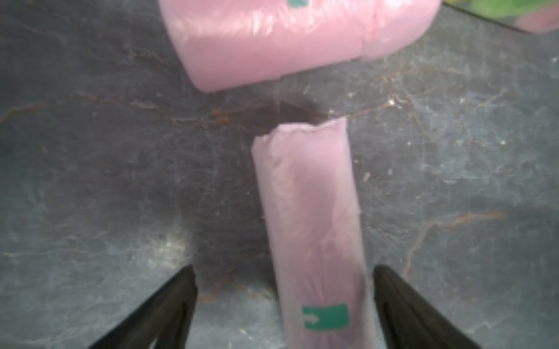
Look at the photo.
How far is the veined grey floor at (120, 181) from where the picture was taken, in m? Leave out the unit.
0.106
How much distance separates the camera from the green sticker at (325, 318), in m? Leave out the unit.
0.085
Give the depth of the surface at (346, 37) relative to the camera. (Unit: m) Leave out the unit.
0.086
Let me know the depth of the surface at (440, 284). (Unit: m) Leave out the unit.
0.149
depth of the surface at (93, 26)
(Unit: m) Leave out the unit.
0.103
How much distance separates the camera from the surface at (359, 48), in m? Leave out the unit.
0.092
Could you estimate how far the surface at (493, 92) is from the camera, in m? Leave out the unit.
0.158
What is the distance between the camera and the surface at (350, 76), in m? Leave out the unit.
0.132
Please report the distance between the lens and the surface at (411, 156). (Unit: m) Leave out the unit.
0.142
